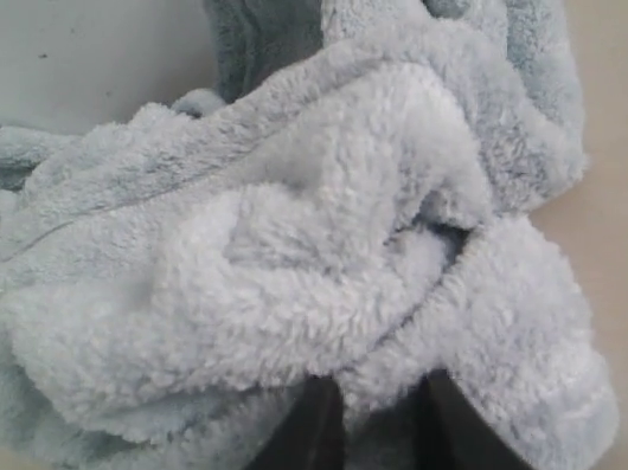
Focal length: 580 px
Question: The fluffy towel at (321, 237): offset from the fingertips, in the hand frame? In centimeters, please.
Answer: left by 1.0, up by 3.8 and forward by 0.1

